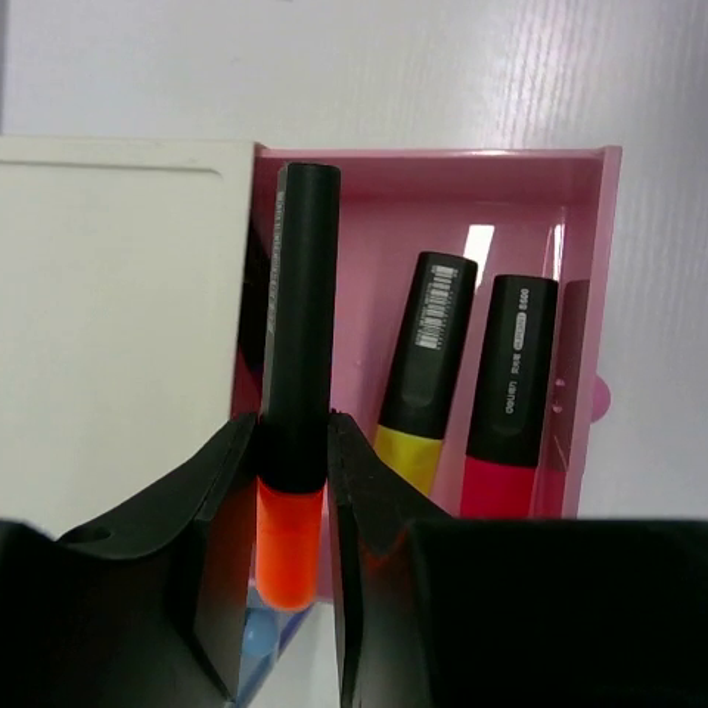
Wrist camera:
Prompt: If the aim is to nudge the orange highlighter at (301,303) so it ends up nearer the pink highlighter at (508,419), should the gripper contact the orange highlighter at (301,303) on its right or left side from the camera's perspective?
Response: Left.

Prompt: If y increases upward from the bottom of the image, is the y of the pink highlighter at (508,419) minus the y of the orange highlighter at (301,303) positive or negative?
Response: Negative.

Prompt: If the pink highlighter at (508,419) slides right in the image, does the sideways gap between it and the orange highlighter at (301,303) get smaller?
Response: No.

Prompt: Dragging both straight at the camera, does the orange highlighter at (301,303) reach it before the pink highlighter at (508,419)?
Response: Yes.

